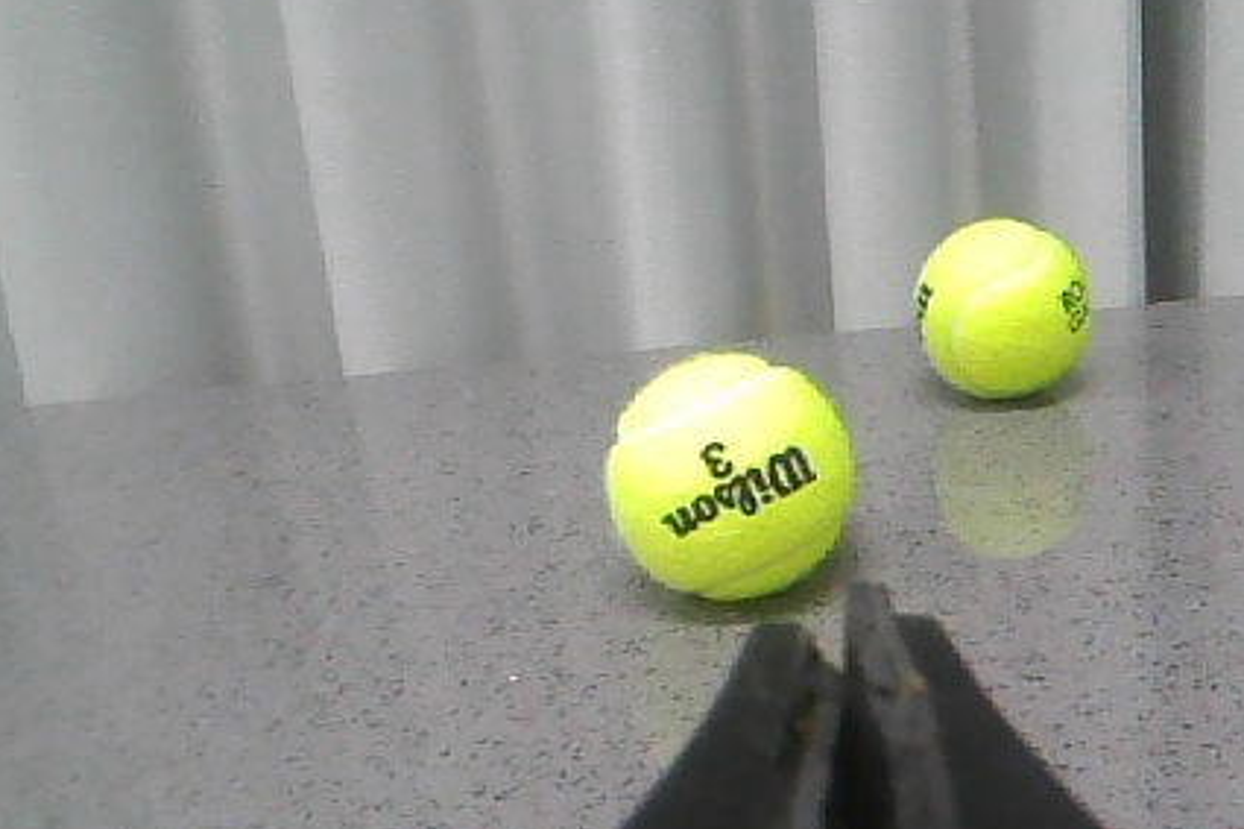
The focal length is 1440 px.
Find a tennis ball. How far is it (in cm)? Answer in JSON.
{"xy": [733, 458], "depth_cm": 36.4}
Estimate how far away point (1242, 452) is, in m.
0.470
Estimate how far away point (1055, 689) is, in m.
0.335
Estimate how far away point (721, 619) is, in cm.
38.3
